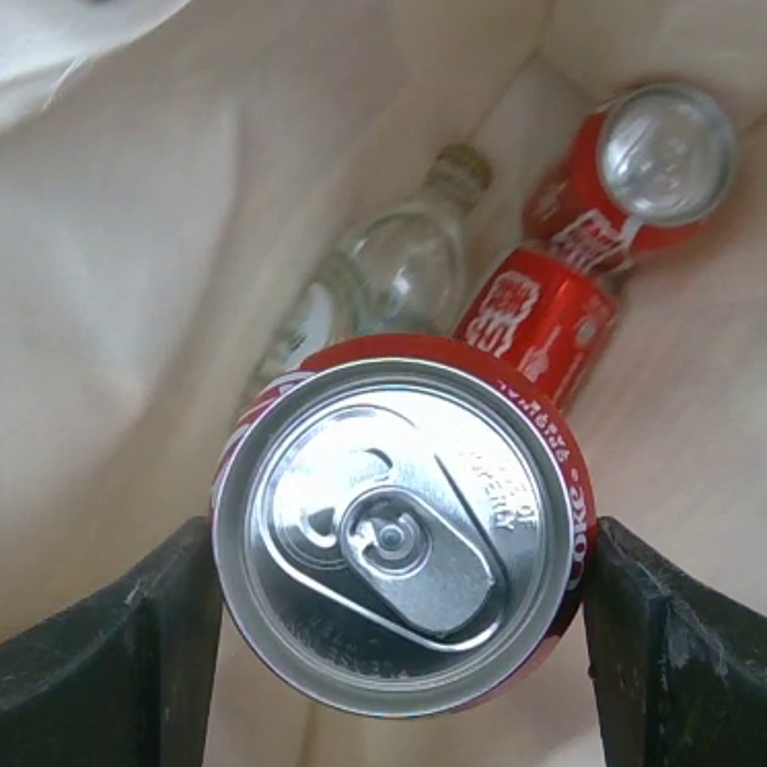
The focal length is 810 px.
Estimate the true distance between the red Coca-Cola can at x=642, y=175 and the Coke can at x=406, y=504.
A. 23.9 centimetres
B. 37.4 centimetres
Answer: A. 23.9 centimetres
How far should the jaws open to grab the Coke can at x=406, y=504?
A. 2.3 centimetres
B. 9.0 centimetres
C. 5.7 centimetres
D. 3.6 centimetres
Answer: C. 5.7 centimetres
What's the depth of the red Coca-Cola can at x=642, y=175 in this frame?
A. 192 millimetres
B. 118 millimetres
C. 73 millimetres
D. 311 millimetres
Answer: D. 311 millimetres
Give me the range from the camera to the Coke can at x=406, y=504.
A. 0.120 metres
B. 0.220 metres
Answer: A. 0.120 metres
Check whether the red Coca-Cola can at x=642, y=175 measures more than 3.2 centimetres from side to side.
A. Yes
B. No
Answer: A. Yes
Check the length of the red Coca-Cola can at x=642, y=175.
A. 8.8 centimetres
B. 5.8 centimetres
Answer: A. 8.8 centimetres
